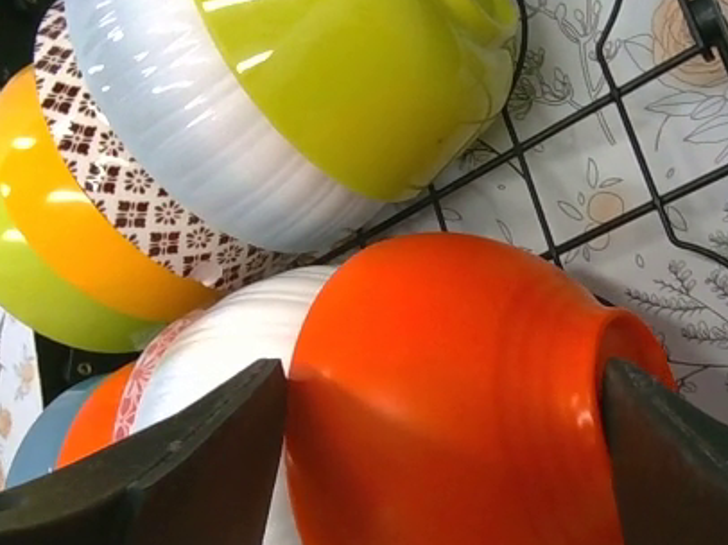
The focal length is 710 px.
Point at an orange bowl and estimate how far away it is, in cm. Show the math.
Pixel: (449, 467)
Endpoints: (290, 410), (611, 499)
Span in the image = √((611 - 290)² + (499 - 410)²) = 333 px
Actual span ≈ 6.6 cm
Depth = focal length × actual span / span in the image = 710 × 6.6 / 333 = 14.1 cm
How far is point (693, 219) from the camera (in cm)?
22.0
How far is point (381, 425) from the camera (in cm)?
13.4
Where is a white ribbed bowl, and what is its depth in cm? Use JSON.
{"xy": [162, 85], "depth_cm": 17.8}
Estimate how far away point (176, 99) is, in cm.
17.9
